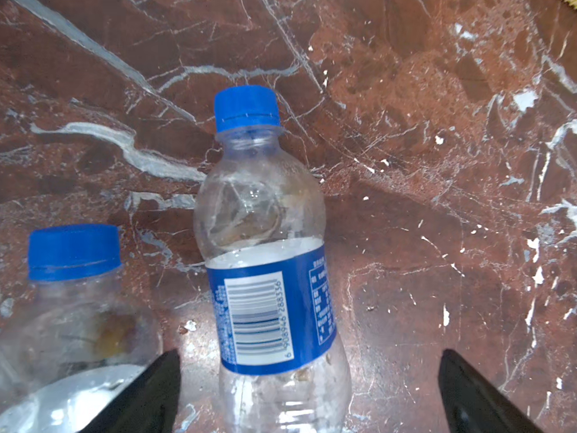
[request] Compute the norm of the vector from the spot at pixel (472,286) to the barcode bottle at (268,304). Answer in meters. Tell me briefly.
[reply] About 0.16 m apart.
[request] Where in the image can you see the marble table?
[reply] (501,196)
